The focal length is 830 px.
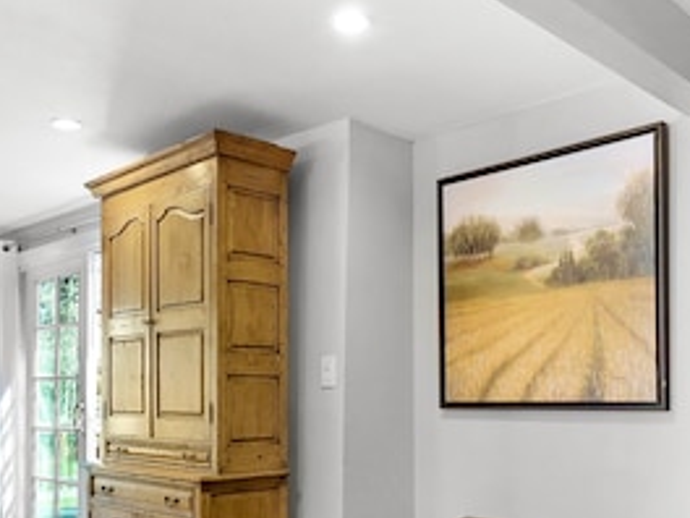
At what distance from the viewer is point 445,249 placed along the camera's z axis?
3487 mm

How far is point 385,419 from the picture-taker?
11.2 feet

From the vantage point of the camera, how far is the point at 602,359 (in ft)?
9.70

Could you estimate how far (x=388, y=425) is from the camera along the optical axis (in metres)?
3.43

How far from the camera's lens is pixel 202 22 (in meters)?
2.62

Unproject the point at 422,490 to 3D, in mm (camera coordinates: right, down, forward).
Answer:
(331, 999, 3476)

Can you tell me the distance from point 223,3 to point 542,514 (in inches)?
81.7

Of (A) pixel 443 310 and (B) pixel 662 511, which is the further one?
(A) pixel 443 310

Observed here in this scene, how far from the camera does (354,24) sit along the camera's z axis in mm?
2634

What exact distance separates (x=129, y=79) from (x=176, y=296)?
848 mm

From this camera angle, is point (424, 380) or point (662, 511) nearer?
point (662, 511)

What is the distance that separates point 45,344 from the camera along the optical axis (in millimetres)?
5711

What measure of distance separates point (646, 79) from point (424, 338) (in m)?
1.44

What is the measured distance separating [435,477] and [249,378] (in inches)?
35.4

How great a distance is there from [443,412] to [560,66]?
4.59 ft

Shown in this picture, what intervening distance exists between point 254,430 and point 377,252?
0.89 m

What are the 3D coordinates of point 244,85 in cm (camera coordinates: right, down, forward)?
(-36, -60, 313)

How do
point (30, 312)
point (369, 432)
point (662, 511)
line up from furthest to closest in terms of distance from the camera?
point (30, 312)
point (369, 432)
point (662, 511)

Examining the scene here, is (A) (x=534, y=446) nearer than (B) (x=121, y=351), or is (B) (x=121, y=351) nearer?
(A) (x=534, y=446)

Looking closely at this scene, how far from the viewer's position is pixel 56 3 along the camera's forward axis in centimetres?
252

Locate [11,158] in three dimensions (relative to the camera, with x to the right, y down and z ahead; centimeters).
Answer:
(-162, -47, 414)

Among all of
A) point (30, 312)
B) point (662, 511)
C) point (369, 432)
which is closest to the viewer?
point (662, 511)

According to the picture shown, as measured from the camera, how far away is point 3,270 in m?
5.84
